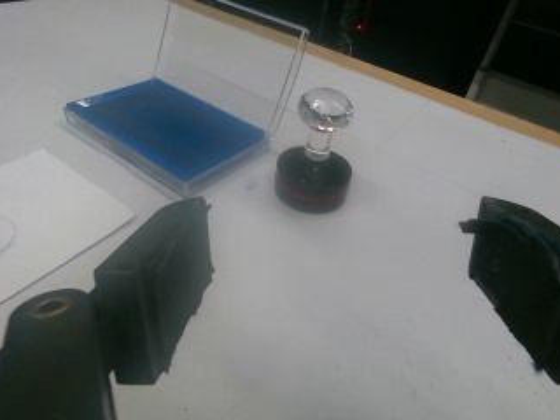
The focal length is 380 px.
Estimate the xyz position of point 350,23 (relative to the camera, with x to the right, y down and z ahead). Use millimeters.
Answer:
(367, -960, 1928)

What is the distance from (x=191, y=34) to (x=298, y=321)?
26.1 centimetres

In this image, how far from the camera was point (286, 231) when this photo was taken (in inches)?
9.61

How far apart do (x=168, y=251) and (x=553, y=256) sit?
0.242 feet

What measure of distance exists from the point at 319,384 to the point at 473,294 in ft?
0.366

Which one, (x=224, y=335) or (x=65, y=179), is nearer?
(x=224, y=335)

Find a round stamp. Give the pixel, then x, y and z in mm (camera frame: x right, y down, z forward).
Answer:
[315, 174], at (24, -24, 251)

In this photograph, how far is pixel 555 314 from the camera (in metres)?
0.067

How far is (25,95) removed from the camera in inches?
13.39

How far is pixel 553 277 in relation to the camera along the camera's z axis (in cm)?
6.7

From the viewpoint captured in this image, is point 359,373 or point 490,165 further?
point 490,165

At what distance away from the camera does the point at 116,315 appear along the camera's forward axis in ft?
0.222

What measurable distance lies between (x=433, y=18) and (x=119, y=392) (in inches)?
75.43

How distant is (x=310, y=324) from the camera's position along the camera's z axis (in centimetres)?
19.4

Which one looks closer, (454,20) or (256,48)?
(256,48)

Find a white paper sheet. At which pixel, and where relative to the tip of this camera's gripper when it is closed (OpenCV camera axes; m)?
(0, 231), offset (-0.172, 0.006, 0.112)

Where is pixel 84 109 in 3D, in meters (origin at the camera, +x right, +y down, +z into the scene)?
(-0.148, -0.077, 0.303)

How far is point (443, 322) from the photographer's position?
0.202 meters

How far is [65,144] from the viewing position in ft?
0.960
